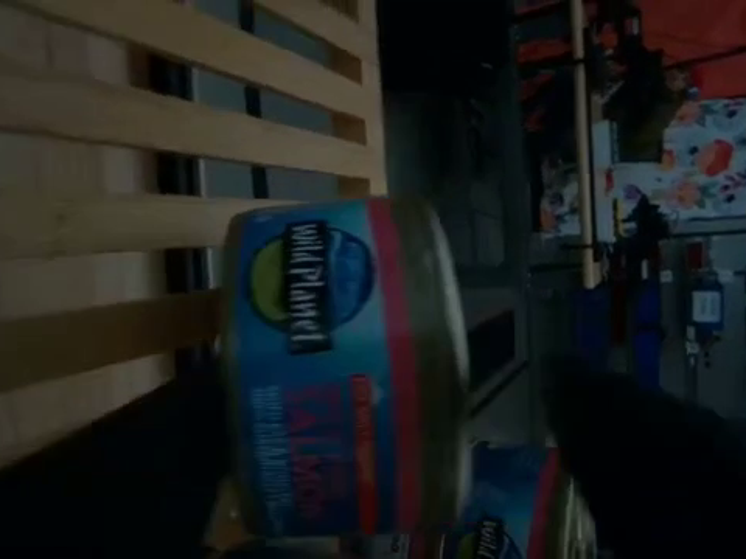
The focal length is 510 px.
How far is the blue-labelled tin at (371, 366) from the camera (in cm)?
9.6
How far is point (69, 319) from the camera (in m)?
0.115
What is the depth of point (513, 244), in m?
2.413
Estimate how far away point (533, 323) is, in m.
3.223
